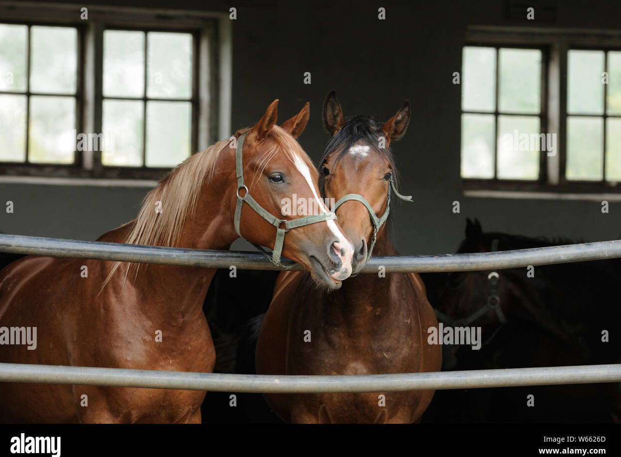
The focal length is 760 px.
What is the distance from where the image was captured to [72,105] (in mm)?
5310

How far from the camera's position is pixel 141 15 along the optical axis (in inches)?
208

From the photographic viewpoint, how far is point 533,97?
590 cm

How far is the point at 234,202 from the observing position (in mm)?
2578

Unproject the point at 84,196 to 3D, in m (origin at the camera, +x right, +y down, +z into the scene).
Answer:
(-1.56, -0.22, 5.25)

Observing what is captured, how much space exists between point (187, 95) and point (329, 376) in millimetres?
3706

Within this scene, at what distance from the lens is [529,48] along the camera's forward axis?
5881 mm

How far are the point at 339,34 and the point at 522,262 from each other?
11.6 ft

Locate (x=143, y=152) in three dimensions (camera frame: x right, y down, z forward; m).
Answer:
(-1.19, -0.54, 5.44)

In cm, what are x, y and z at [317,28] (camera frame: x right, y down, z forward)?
(5, -141, 539)

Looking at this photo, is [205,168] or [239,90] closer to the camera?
[205,168]

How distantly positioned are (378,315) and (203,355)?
2.25 ft

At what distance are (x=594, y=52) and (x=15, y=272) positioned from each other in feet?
14.8

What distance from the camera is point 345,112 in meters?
5.47

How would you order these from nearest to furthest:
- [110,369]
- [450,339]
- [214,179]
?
[110,369]
[214,179]
[450,339]

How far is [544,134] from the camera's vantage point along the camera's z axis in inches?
232

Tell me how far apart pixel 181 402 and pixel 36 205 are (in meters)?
2.98

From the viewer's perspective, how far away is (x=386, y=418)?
9.58 feet

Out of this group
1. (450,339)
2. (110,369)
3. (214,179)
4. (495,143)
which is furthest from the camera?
(495,143)

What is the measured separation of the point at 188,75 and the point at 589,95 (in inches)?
120

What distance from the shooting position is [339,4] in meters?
5.41
